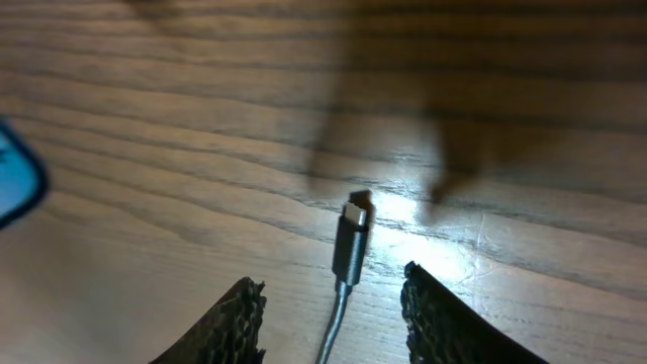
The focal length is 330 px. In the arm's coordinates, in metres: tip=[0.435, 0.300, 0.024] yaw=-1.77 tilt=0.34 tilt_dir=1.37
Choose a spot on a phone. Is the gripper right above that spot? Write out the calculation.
Phone: pixel (23, 176)
Going straight down, the gripper lands at: (344, 250)
Gap right in the picture ≈ -0.178 m
Gap up in the picture ≈ 0.001 m
Picture right, in the arm's axes = (cos(yaw), sin(yaw)) = (cos(-1.77), sin(-1.77)) = (-0.198, -0.980)
Picture up, in the arm's axes = (-sin(yaw), cos(yaw)) = (0.980, -0.198)
Move = gap right · picture right + gap up · picture up = -0.178 · (-0.198, -0.980) + 0.001 · (0.980, -0.198) = (0.036, 0.174) m
Target = tip + move = (0.435, 0.300) + (0.036, 0.174) = (0.471, 0.474) m
Distance to move = √(0.036² + 0.174²) = 0.178 m
Lined up (within 0.02 m)? 0.178 ≥ 0.02, so no
